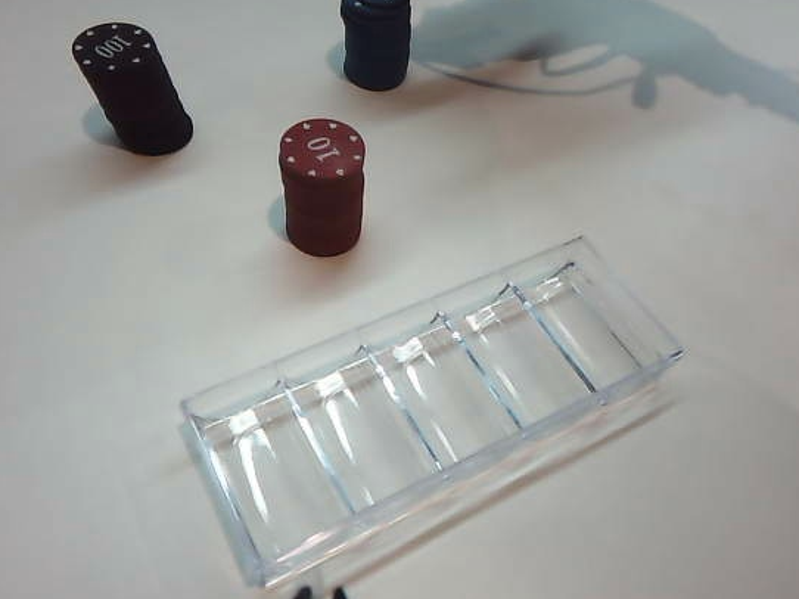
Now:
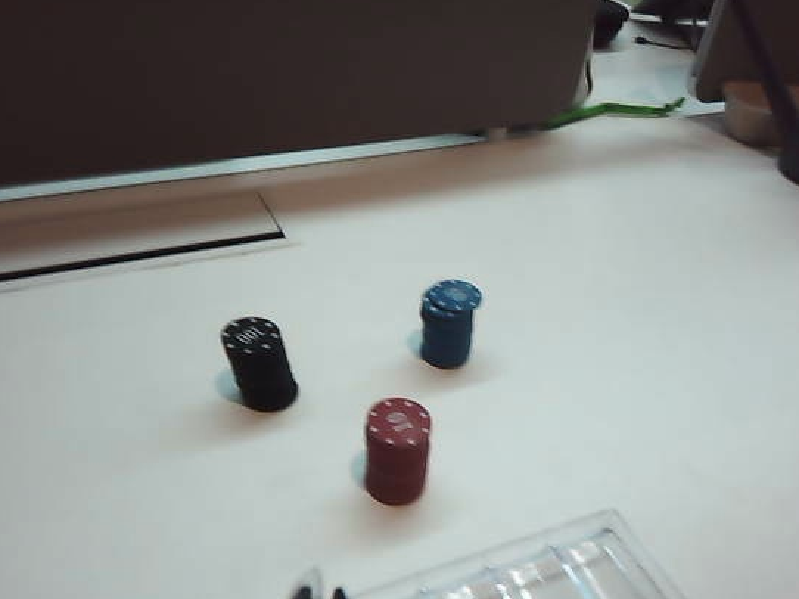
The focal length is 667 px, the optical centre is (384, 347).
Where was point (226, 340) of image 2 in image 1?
[81, 55]
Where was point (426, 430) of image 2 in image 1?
[359, 157]
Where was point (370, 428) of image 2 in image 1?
[286, 159]
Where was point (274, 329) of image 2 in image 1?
[146, 38]
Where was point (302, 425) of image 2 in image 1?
[203, 169]
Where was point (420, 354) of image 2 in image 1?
[345, 74]
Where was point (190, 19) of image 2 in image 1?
out of view
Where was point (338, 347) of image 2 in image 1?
[239, 69]
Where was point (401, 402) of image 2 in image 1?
[324, 123]
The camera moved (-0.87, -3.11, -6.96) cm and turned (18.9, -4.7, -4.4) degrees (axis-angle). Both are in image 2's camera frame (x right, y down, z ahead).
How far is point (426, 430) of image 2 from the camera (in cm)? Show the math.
In image 1: (359, 157)
Lens distortion: small
With the camera's turn undone = (359, 157) rotated by (-18.9, 4.7, 4.4) degrees = (420, 383)
Disparity in y = 383 - 430 = -47 px
Pixels from centre = 383 - 347 = 36 px
Depth = (focal length * move down - pixels from centre * move ahead) / disparity = (667 * (-3.11) - 36 * (-6.96)) / (-47) = (-2074.37 - (-250.56)) / (-47) = -1823.81 / (-47) = 38.8 cm
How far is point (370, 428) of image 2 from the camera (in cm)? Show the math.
In image 1: (286, 159)
Lens distortion: small
With the camera's turn undone = (286, 159) rotated by (-18.9, 4.7, 4.4) degrees = (350, 380)
Disparity in y = 380 - 428 = -48 px
Pixels from centre = 380 - 347 = 33 px
Depth = (focal length * move down - pixels from centre * move ahead) / disparity = (667 * (-3.11) - 33 * (-6.96)) / (-48) = (-2074.37 - (-229.68)) / (-48) = -1844.69 / (-48) = 38.4 cm
